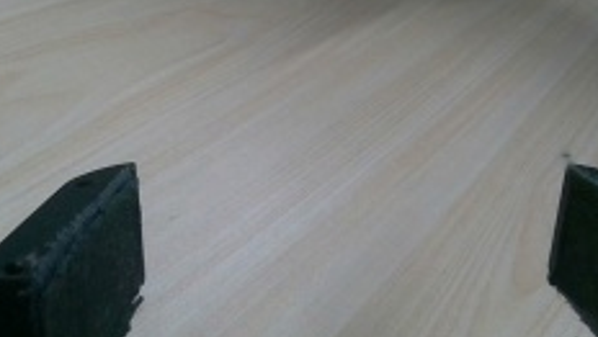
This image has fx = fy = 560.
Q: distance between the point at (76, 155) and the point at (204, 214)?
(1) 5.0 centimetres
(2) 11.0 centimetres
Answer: 1
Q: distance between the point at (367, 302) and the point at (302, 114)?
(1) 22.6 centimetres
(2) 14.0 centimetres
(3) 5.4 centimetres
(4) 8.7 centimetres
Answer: 4
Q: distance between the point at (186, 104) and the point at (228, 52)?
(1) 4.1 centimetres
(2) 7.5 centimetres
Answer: 1
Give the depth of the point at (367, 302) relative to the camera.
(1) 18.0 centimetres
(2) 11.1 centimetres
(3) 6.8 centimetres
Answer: 1
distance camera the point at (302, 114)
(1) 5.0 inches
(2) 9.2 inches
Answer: 2
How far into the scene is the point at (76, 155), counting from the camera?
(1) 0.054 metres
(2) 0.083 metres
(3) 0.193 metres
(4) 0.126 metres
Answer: 3
